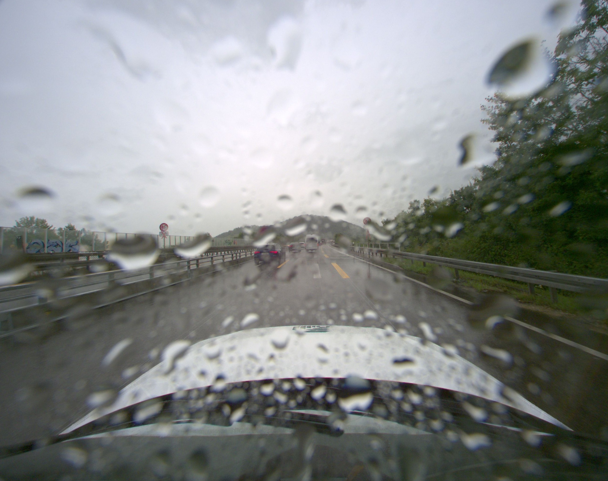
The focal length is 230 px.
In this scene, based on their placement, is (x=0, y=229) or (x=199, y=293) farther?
(x=0, y=229)

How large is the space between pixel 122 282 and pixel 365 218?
61.5ft

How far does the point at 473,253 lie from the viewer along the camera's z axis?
39.3 feet

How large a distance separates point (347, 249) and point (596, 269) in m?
15.9

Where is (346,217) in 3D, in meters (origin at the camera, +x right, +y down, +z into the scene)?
(3.62, -2.05, 21.76)

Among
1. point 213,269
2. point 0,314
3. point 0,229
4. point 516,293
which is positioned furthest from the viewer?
point 0,229

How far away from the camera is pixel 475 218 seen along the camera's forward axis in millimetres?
25103

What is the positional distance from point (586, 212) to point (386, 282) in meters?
13.3

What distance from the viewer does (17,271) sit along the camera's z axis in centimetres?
979

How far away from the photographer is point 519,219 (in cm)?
997

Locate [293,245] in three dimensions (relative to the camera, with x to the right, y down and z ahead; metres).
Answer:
(-2.33, 0.91, 35.84)

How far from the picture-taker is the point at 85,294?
5284 mm

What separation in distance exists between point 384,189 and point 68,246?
138ft

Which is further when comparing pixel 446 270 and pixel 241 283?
pixel 446 270

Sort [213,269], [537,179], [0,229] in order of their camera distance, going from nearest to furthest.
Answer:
[537,179]
[213,269]
[0,229]

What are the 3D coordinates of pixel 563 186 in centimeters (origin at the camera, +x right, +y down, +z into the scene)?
(870, -178, 774)

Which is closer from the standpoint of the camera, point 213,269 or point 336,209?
point 213,269

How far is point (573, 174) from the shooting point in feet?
25.3

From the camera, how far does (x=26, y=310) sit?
421 centimetres

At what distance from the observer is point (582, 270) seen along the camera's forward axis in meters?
6.78

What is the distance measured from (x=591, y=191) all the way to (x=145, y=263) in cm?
2407

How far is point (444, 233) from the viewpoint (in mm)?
27120

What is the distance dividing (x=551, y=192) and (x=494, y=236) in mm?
2928
